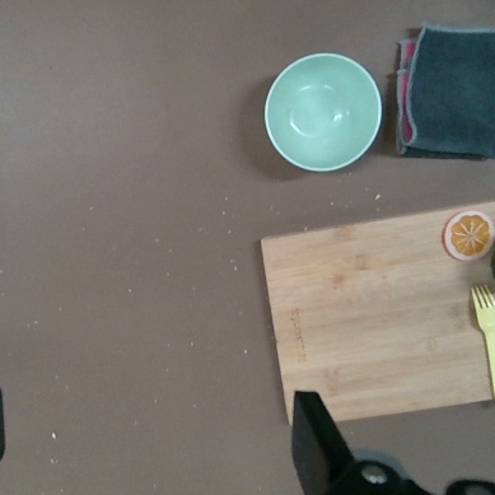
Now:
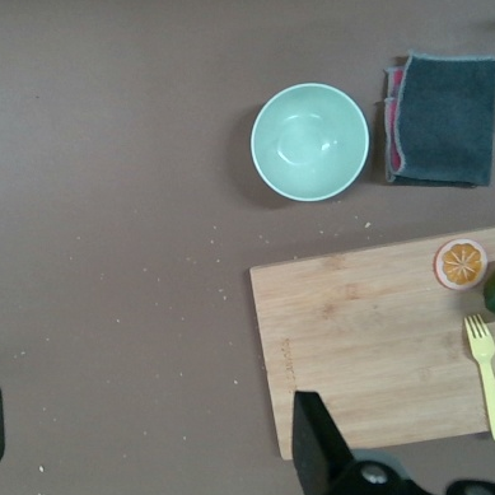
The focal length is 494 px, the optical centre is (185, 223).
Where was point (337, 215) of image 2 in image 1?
[348, 187]
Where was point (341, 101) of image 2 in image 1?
[355, 71]
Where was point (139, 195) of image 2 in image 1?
[151, 166]
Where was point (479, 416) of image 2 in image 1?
[483, 385]
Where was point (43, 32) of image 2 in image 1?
[57, 2]
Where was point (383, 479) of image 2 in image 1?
on the gripper
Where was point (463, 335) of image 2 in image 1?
[470, 305]
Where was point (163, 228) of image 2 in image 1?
[175, 199]
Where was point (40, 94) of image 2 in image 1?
[53, 65]
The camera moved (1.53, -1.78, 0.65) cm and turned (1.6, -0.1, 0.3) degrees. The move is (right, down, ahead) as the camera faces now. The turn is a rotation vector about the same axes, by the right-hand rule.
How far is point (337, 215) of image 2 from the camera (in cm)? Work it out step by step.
In image 1: (348, 187)
Lens distortion: small
With the camera's turn undone = (348, 187) rotated by (-1.6, 0.1, -0.3) degrees = (349, 200)
Shift in y = 200 - 215 = -15 px
Pixels from centre = 200 - 223 = -23 px
Depth = (focal length · move down - pixels from centre · move ahead) / shift = (494 · (-1.78) - (-23) · 0.65) / (-15) = (-879.32 - (-14.95)) / (-15) = -864.37 / (-15) = 57.6 cm
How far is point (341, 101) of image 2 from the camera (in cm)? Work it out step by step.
In image 1: (355, 71)
Lens distortion: small
With the camera's turn undone = (355, 71) rotated by (-1.6, 0.1, -0.3) degrees = (354, 85)
Shift in y = 85 - 101 = -16 px
Pixels from centre = 85 - 223 = -138 px
Depth = (focal length · move down - pixels from centre · move ahead) / shift = (494 · (-1.78) - (-138) · 0.65) / (-16) = (-879.32 - (-89.7)) / (-16) = -789.62 / (-16) = 49.4 cm
